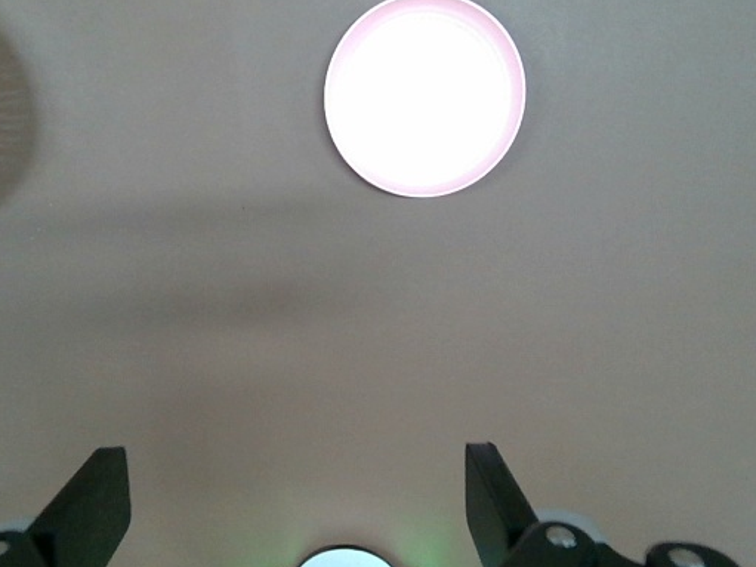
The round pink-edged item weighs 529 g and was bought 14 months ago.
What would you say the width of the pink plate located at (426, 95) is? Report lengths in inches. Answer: 7.8 in
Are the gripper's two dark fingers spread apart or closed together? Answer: They are spread apart, with a wide gap between them.
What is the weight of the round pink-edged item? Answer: 529 g
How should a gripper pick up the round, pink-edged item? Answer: Grip it gently by its rim and keep it level while lifting.
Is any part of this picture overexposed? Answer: Yes, the middle of the large round item near the top is washed out to plain white.
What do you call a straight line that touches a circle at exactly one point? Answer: A tangent
